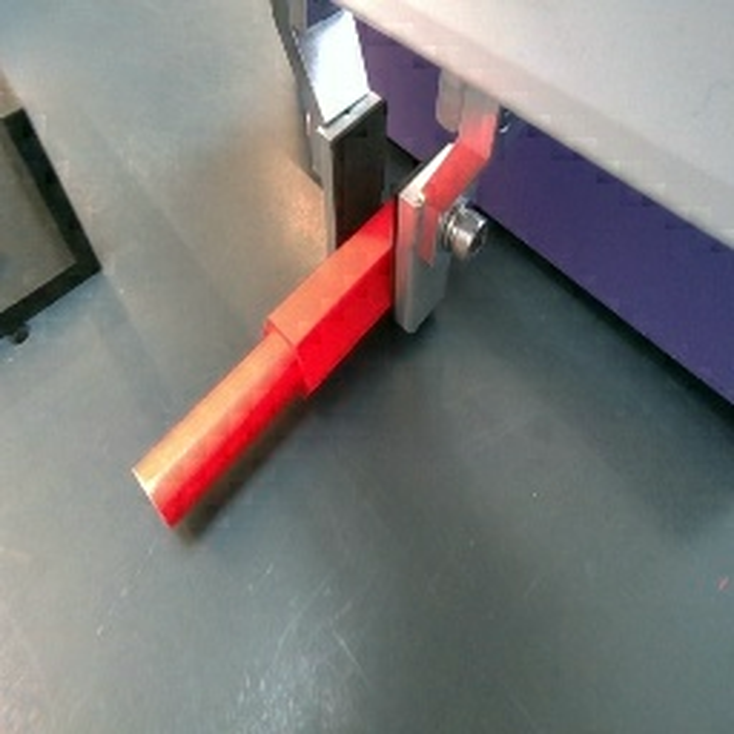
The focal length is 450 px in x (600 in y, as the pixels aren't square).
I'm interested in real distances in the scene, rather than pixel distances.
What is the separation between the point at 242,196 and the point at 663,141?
6.16 inches

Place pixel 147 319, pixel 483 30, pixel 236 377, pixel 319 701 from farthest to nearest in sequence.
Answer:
pixel 147 319, pixel 236 377, pixel 319 701, pixel 483 30

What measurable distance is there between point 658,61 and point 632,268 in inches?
3.58

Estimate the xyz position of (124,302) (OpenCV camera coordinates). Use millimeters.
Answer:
(-84, -17, 159)

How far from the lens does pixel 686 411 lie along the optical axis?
0.443 ft

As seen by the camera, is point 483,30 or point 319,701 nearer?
point 483,30

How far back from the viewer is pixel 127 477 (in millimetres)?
128

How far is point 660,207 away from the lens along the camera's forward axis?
0.121m

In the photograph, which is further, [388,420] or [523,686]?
[388,420]

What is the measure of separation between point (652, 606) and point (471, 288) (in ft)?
0.290

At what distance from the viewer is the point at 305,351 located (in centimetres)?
12.9

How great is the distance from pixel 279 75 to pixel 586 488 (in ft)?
0.659

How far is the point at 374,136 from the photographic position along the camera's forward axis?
138mm

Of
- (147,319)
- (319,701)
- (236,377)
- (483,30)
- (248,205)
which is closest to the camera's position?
(483,30)

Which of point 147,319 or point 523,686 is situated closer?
point 523,686

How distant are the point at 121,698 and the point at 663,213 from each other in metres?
0.166

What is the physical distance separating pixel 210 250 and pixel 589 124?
0.139 m

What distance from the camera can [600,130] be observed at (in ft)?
0.212

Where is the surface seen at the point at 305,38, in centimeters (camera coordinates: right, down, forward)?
(-1.4, -6.6, 11.9)

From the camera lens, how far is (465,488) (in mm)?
125

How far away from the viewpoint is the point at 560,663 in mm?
105

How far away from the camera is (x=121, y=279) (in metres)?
0.164

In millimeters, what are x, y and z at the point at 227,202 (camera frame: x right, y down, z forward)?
(-54, -51, 183)
